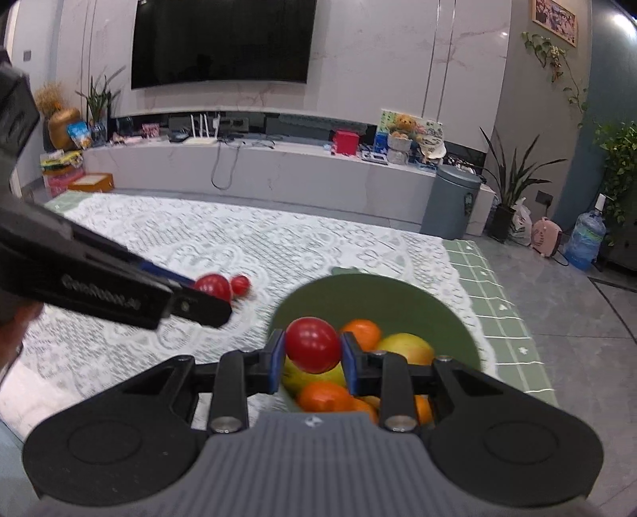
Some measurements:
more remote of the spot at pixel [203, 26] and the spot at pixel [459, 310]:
The spot at pixel [203, 26].
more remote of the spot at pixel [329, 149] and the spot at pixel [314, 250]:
The spot at pixel [329, 149].
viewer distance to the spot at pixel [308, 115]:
1.67 m.
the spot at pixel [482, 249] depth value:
1.55 m.
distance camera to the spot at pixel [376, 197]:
1.64 m.
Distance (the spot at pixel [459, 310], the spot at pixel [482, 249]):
1.37 m.
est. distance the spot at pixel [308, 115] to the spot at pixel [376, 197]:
0.66 m.
